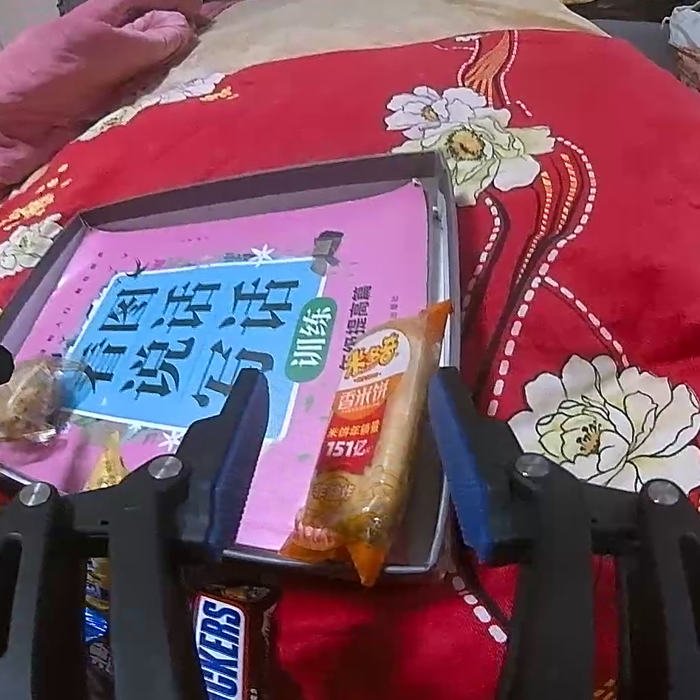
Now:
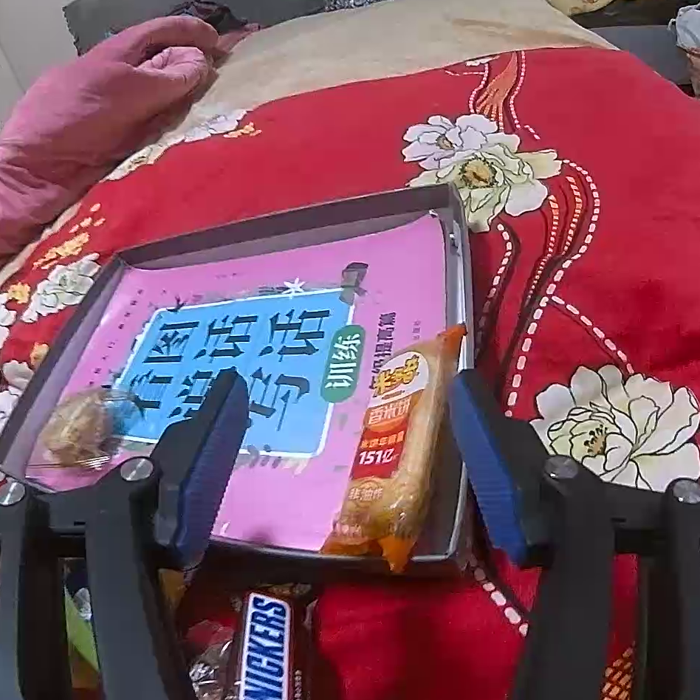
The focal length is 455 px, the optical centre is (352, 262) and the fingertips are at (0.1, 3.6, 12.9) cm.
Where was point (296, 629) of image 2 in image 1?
[252, 640]
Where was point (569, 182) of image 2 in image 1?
[563, 159]
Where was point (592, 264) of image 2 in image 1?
[587, 245]
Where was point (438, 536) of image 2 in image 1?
[415, 545]
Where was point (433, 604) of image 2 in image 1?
[406, 616]
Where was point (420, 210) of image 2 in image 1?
[402, 178]
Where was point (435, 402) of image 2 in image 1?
[416, 389]
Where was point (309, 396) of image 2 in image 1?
[272, 374]
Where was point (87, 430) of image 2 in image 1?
[34, 401]
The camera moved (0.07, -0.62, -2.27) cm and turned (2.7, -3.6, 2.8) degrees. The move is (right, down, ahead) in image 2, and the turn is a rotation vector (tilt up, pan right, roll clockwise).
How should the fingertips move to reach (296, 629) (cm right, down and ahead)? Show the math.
Same point in image 1: (252, 640)
Lens distortion: too large to triangulate
Depth ~ 12.6 cm
Right of the camera ~ -2.0 cm
Down from the camera ~ 13.5 cm
From the fingertips = (right, down, depth) - fingertips = (-2.0, 13.5, 12.6) - (0.1, 3.6, 12.9) = (-2.1, 9.9, -0.3) cm
Between the fingers? no
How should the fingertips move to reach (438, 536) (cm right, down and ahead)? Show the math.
Same point in image 1: (415, 545)
Lens distortion: too large to triangulate
Depth ~ 12.6 cm
Right of the camera ~ 2.8 cm
Down from the camera ~ 8.9 cm
From the fingertips = (right, down, depth) - fingertips = (2.8, 8.9, 12.6) - (0.1, 3.6, 12.9) = (2.7, 5.3, -0.3) cm
Between the fingers? no
